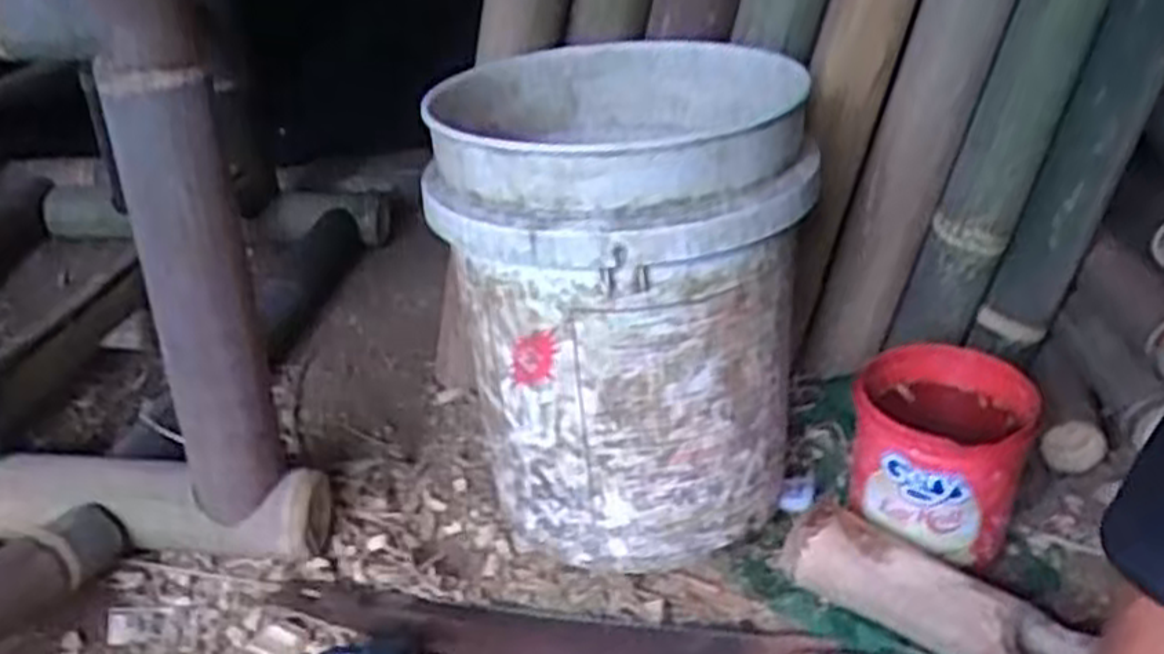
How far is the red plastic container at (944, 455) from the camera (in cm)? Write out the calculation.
Edges: (946, 343), (946, 560)
Physical span ≈ 18.4 cm
Apparent span = 560 − 343 = 217 px
Focal length ≈ 1040 px
Distance = focal length × physical span ÷ apparent span = 1040 × 18.4 ÷ 217 = 88.2 cm
